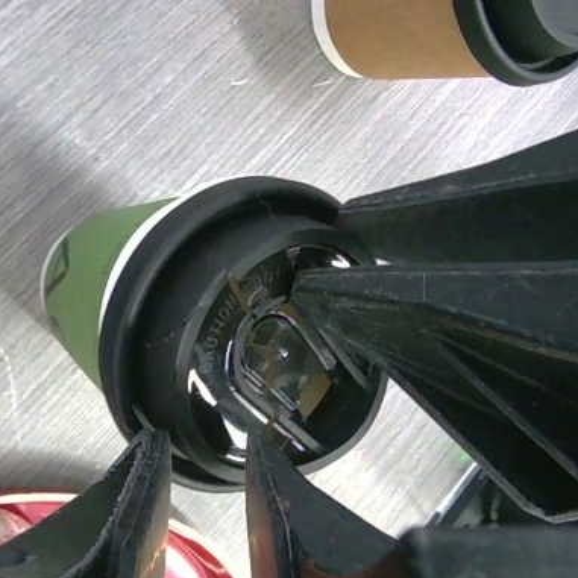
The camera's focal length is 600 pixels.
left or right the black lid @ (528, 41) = Right.
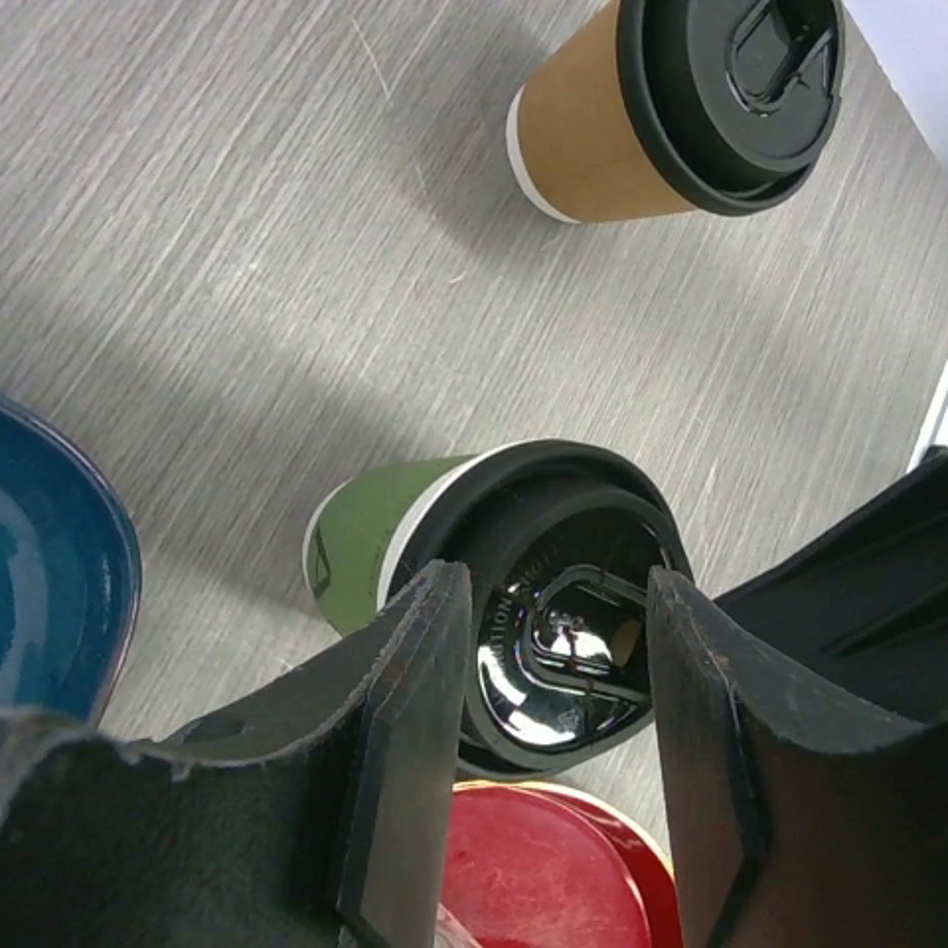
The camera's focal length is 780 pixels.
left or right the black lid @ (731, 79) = Right.
